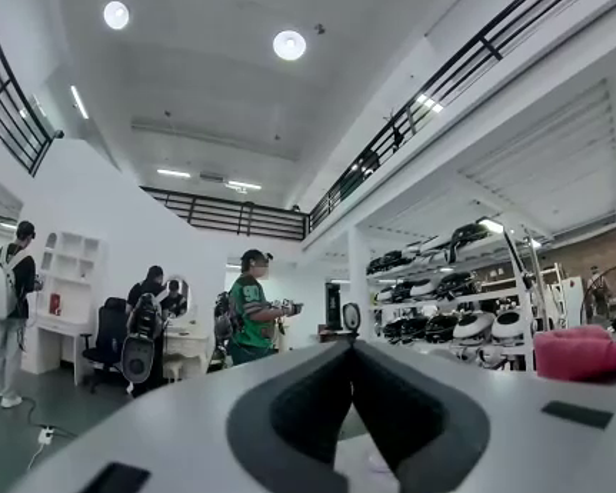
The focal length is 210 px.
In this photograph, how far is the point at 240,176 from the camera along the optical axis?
298.03 inches

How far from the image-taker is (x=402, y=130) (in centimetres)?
289.4

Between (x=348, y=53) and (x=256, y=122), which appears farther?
(x=256, y=122)

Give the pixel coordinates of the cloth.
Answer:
[579, 352]

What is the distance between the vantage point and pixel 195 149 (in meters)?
6.290

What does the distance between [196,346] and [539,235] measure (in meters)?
7.164

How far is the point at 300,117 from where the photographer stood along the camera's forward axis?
5.237 metres

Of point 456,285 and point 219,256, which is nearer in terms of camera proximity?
point 456,285

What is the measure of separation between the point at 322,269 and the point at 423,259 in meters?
4.730

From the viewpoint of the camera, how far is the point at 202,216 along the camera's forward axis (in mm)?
4961

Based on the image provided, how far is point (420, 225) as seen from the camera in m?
3.659

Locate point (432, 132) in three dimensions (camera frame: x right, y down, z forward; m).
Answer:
(1.149, -1.098, 1.671)

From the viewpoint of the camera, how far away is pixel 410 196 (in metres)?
2.279

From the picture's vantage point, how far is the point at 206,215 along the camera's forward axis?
5.005 metres

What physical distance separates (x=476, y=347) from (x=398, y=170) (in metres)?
1.961

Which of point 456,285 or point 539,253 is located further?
point 539,253

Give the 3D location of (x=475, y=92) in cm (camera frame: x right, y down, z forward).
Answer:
(132.8, -129.2, 119.8)

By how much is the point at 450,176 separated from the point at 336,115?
12.160 ft
